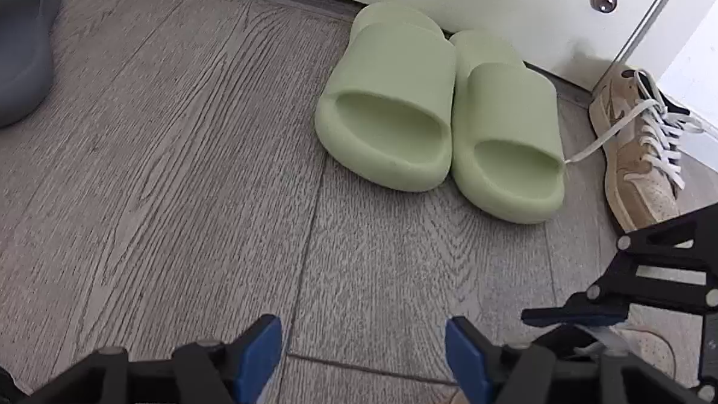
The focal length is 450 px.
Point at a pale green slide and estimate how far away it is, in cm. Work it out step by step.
Pixel: (383, 114)
Endpoints: (334, 69), (450, 120)
Size in pixels = √((450 - 334)² + (120 - 69)²) = 127 px
Real size ≈ 10.2 cm
Distance from the camera = focal length × real size / size in pixels = 450 × 10.2 / 127 = 36.1 cm
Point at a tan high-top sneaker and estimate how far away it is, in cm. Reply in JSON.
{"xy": [637, 125], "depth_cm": 40.6}
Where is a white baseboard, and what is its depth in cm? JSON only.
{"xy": [714, 147], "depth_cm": 55.2}
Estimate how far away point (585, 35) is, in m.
0.474
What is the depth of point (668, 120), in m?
0.403
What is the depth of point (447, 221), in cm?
34.3
